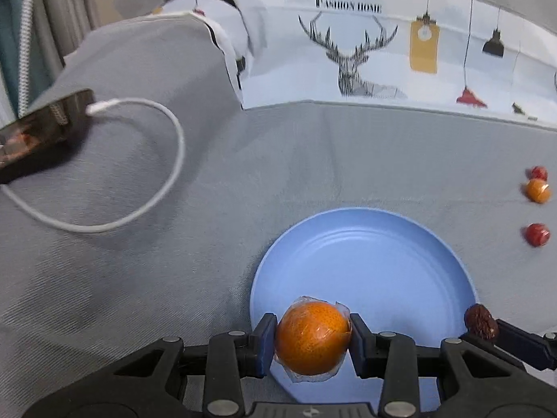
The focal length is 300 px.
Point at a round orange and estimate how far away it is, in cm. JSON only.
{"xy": [312, 336], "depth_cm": 11.9}
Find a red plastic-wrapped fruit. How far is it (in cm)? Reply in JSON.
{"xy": [536, 234], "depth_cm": 31.0}
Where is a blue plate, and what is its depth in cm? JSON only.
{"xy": [373, 261], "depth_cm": 28.2}
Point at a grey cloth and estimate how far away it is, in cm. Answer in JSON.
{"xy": [80, 301], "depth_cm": 12.6}
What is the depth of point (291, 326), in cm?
12.4
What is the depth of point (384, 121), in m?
0.434
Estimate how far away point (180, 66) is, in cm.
24.9
